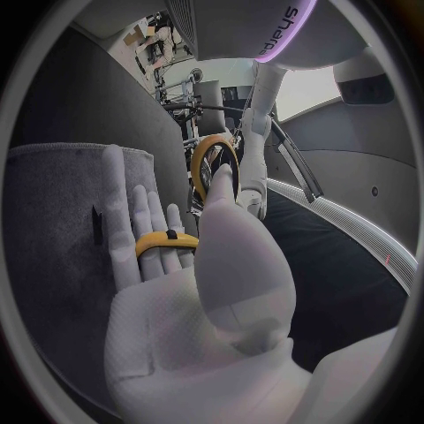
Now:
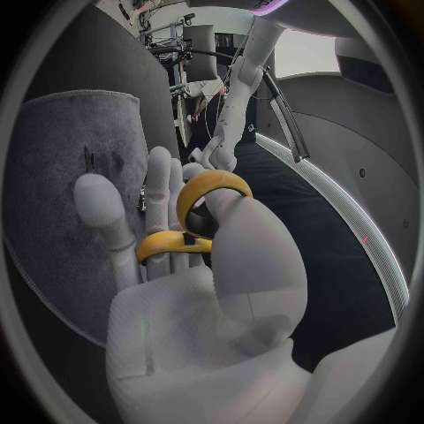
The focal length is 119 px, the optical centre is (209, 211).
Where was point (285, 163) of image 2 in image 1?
[298, 203]
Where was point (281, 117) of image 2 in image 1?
[290, 159]
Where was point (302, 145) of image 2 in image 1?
[314, 183]
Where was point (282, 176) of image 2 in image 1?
[296, 217]
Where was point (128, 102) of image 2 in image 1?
[142, 158]
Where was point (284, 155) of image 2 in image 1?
[296, 195]
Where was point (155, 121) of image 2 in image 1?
[169, 177]
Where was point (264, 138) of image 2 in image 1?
[274, 181]
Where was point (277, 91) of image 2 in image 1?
[284, 135]
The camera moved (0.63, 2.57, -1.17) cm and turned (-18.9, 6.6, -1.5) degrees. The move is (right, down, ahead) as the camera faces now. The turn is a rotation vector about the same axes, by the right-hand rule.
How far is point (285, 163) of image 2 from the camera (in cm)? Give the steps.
Match in image 1: (298, 203)
Lens distortion: too large to triangulate
Depth ≈ 195.9 cm
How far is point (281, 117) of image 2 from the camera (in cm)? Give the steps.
Match in image 1: (290, 159)
Lens distortion: too large to triangulate
Depth ≈ 59.5 cm
